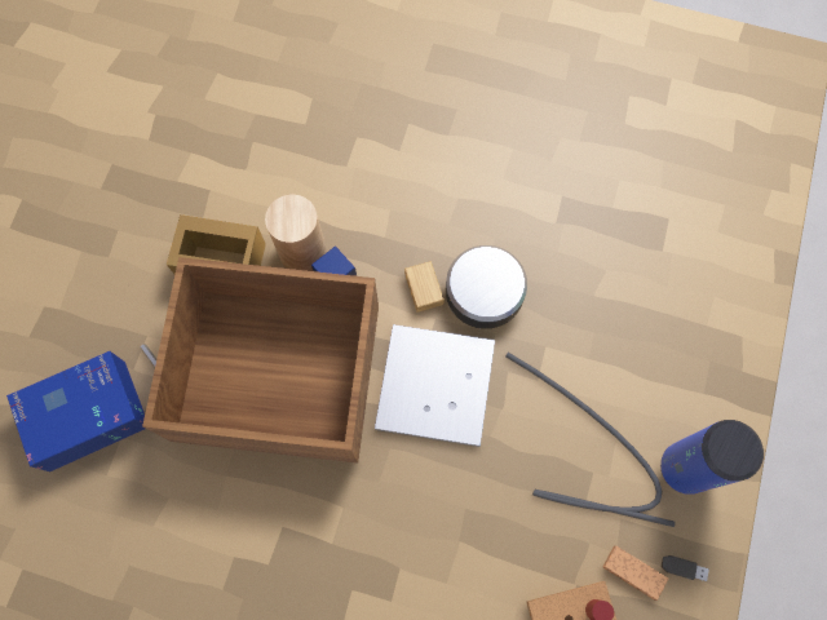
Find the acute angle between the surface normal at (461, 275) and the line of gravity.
0 degrees

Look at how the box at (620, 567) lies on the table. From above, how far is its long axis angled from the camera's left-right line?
32 degrees

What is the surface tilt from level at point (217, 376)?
0 degrees

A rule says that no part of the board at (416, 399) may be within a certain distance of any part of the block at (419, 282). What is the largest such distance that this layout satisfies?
2.0 centimetres

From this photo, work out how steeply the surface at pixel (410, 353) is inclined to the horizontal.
0 degrees

